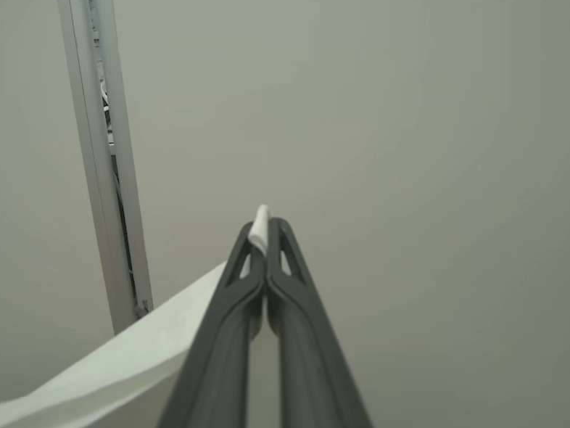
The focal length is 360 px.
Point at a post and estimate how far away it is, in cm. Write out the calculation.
Position in the image: (102, 126)
Edges: (77, 122), (127, 116)
Span in pixels = √((127 - 77)² + (122 - 116)²) = 50 px
True span ≈ 7.0 cm
Depth = focal length × true span / span in pixels = 360 × 7.0 / 50 = 50.4 cm
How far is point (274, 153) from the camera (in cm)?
49.1
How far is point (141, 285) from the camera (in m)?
0.553
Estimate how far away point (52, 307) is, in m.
0.580
